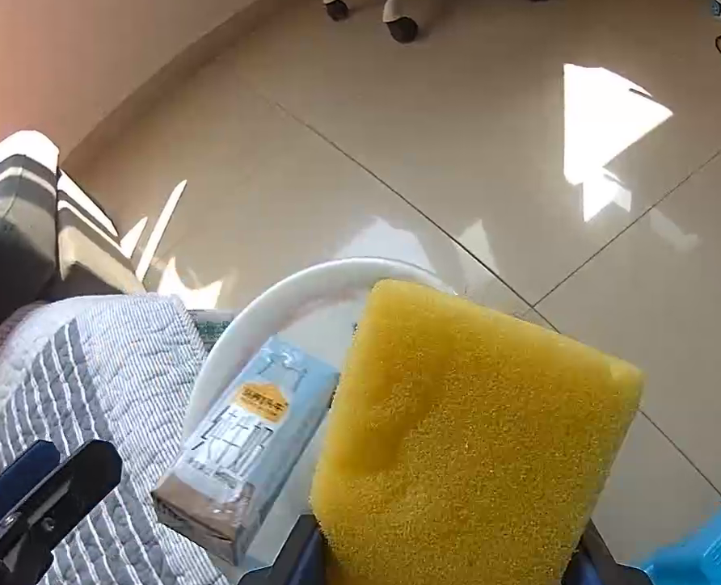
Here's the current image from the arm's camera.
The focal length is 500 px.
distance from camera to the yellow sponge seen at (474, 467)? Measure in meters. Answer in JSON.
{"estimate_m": 0.090}
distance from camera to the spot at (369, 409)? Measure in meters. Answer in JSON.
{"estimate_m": 0.101}
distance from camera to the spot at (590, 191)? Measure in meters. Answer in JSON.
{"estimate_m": 0.622}
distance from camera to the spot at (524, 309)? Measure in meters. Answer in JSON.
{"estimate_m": 0.567}
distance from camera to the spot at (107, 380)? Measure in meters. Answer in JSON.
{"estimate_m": 0.382}
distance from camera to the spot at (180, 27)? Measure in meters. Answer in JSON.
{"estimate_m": 1.346}
